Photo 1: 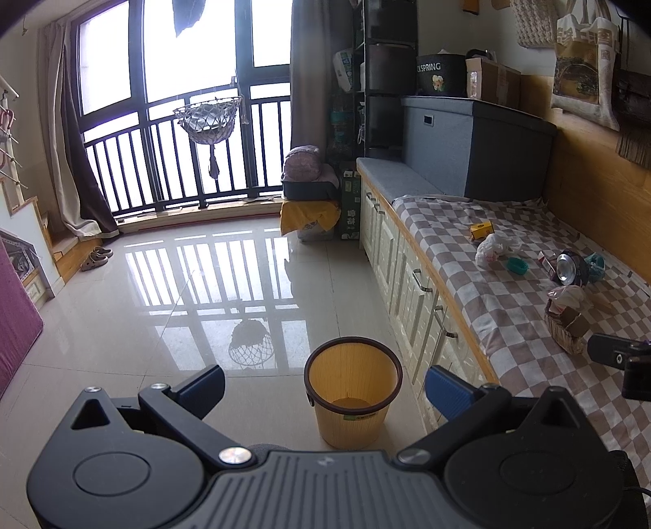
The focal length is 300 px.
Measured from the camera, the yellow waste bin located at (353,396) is 95 cm away.
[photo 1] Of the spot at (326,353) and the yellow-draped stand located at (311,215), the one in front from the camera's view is the spot at (326,353).
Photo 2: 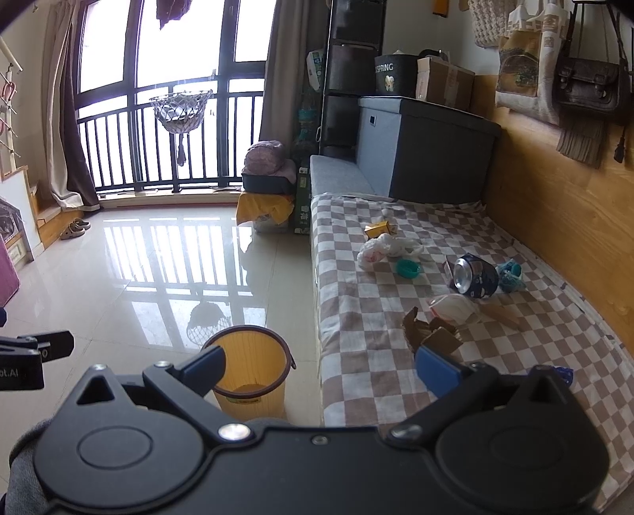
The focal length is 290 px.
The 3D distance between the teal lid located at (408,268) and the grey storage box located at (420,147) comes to 45 cm.
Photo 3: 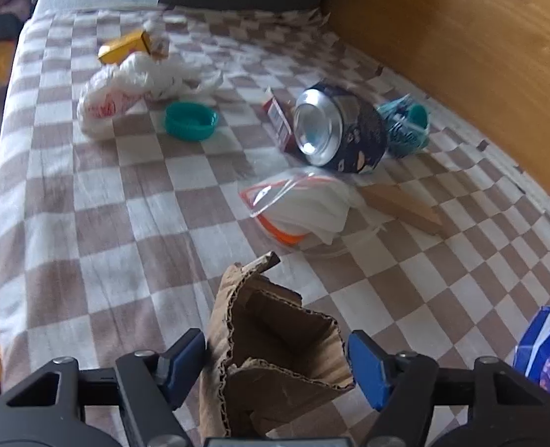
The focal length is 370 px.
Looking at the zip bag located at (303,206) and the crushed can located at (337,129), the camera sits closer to the zip bag.
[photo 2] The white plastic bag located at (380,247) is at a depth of 58 cm.
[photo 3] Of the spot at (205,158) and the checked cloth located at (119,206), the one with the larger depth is the spot at (205,158).
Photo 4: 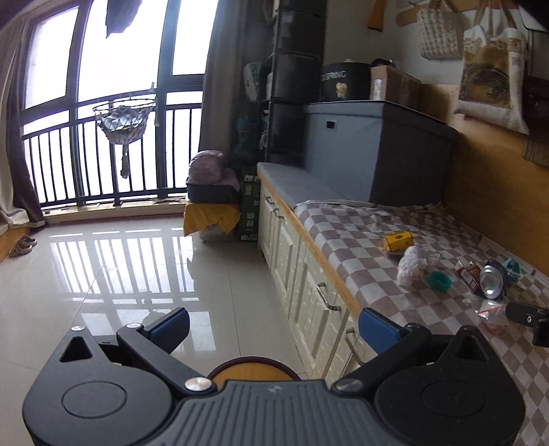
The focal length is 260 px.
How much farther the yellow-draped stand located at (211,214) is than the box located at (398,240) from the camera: 101 cm.
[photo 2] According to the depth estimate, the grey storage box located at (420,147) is 81 cm from the camera.
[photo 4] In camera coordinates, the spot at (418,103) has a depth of 86 cm.
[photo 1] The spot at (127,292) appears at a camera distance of 151 cm.
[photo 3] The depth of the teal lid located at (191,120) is 34 cm.
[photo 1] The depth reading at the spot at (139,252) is 192 cm.
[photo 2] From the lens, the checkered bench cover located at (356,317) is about 46 cm away.
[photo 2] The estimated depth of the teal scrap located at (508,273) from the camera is 53 cm.
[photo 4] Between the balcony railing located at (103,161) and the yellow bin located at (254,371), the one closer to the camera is the yellow bin.
